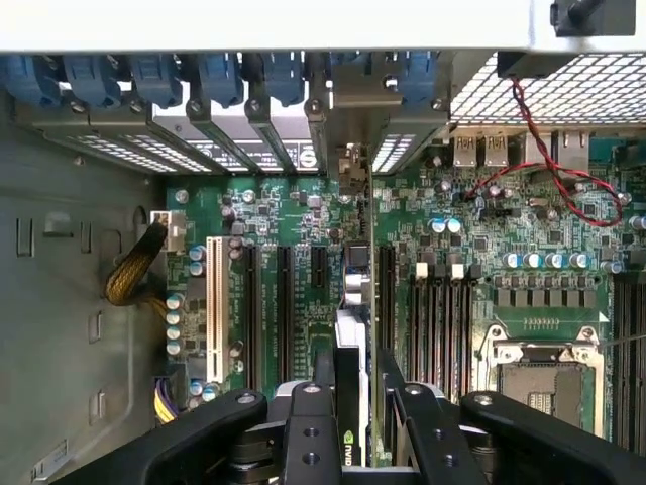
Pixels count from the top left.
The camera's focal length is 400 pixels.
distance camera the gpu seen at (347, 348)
Approximately 0.137 m.
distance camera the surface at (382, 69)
Approximately 0.126 m.
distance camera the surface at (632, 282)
Approximately 0.230 m.
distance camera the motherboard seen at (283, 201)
Approximately 0.245 m.
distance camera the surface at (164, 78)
Approximately 0.122 m.
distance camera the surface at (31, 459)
Approximately 0.146 m.
